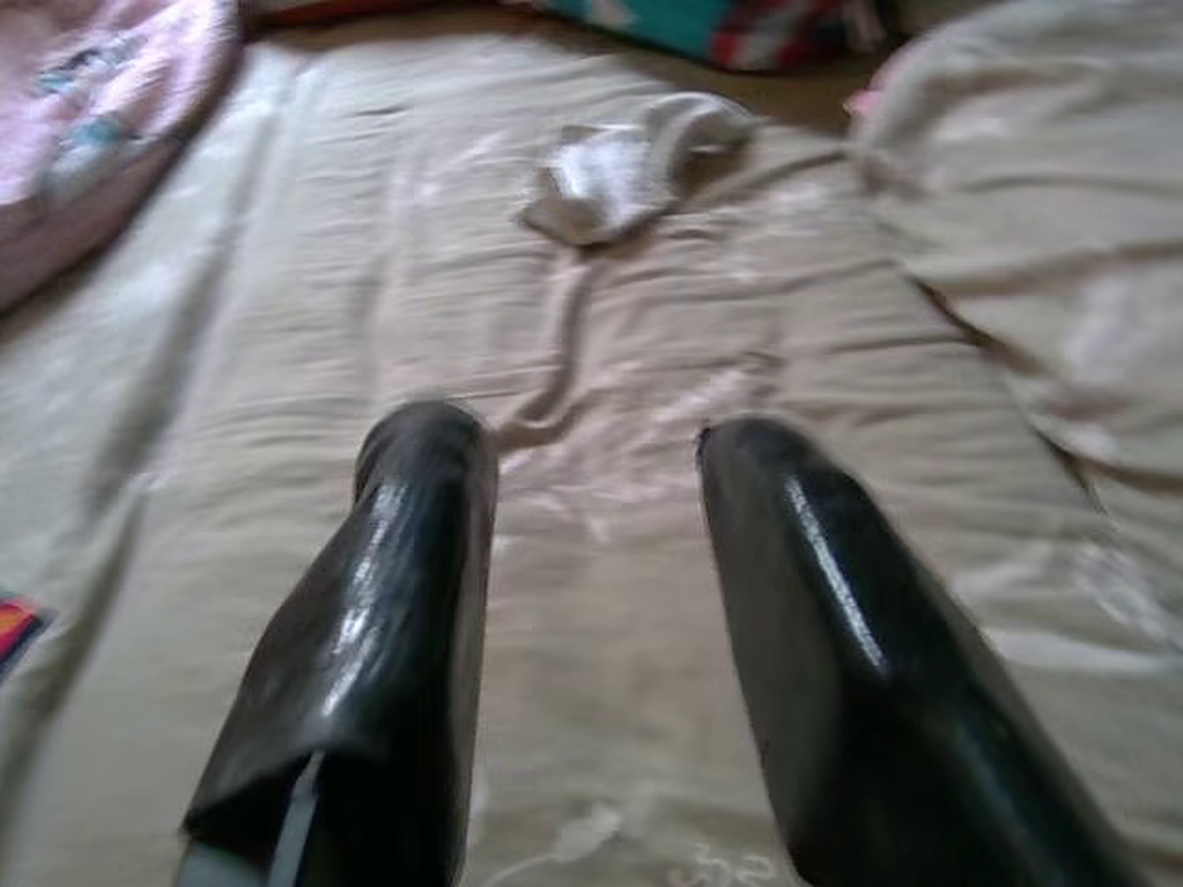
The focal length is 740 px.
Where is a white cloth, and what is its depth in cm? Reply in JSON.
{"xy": [629, 167], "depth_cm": 51.8}
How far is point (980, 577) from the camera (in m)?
0.297
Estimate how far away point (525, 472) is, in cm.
37.8
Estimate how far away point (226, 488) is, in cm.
40.1
